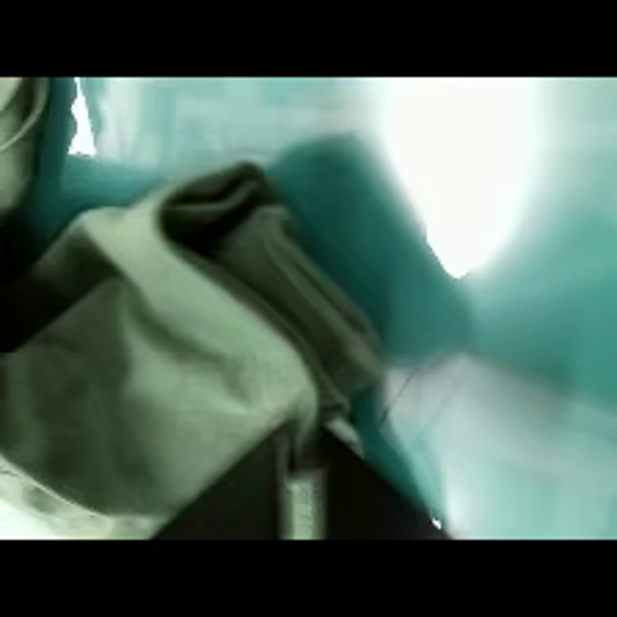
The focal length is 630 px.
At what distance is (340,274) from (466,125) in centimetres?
5.0

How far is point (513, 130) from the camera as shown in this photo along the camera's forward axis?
0.442 ft

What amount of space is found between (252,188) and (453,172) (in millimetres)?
53

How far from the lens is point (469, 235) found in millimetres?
149

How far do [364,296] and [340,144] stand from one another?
1.58 inches

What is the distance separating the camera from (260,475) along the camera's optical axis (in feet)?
0.428

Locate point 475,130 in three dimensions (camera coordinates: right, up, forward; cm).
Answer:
(4.6, 4.7, 13.9)

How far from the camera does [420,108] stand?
0.144 m

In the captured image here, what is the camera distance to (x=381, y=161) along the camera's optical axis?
0.504 feet

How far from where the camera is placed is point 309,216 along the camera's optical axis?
6.73 inches

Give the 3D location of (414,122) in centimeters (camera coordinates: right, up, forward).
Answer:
(3.4, 5.1, 14.6)

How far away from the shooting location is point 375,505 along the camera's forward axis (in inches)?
4.55

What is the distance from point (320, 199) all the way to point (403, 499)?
0.278 feet

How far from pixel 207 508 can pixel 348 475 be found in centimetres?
3.1

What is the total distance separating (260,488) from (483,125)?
0.091 m

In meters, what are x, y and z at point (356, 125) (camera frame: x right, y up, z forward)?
(0.022, 0.053, 0.154)

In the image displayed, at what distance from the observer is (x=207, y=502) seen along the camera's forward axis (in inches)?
4.65

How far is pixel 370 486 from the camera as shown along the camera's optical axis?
124 millimetres
